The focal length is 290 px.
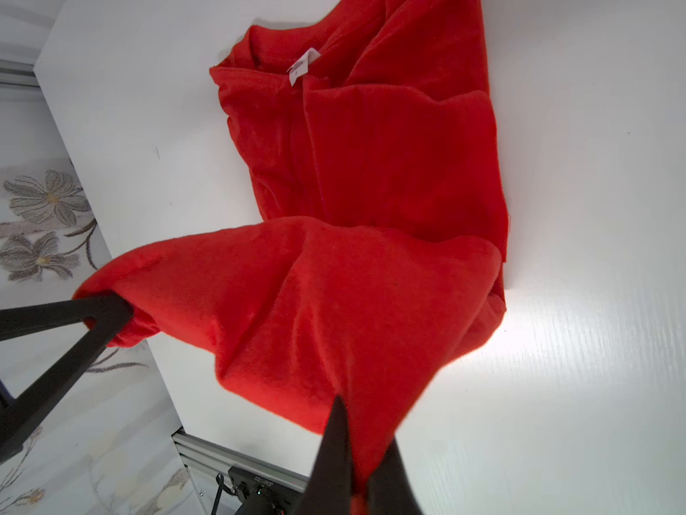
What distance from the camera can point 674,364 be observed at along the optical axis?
0.176 m

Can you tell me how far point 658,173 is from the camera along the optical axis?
0.155 m

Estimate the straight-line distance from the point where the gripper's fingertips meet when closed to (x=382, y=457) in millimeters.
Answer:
28

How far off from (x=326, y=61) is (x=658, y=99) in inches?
8.23

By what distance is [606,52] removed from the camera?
5.98 inches

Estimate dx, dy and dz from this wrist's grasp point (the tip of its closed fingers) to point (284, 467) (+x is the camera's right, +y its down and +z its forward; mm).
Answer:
(-95, 257, 364)

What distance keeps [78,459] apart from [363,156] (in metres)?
0.766

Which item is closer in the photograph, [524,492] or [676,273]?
[676,273]

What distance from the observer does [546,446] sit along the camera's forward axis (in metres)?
0.233

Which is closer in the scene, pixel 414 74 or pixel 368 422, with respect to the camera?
pixel 368 422

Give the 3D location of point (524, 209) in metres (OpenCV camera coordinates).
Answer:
(0.124, -0.031, 0.193)

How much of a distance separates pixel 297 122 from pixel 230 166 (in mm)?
109

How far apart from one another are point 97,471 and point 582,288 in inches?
33.71

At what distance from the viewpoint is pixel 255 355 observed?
12.0 centimetres

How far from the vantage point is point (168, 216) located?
0.420 meters

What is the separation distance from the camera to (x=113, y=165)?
46.0cm

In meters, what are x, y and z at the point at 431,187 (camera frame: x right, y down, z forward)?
(0.064, -0.047, 0.204)

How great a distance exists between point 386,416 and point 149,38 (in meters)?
0.445

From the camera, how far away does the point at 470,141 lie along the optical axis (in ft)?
0.597

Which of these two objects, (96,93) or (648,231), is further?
(96,93)

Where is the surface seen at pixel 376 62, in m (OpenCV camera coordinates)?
(0.024, -0.128, 0.200)

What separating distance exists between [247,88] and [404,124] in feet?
0.514

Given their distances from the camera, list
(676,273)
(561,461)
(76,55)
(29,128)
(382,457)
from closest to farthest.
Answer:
(382,457)
(676,273)
(561,461)
(76,55)
(29,128)

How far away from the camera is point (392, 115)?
199 mm

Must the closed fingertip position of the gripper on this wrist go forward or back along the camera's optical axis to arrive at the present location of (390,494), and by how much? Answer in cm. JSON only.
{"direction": "back", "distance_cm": 3.6}

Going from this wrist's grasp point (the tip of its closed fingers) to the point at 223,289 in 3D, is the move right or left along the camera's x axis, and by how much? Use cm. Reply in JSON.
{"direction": "left", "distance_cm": 6.2}

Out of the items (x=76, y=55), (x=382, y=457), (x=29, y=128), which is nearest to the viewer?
(x=382, y=457)
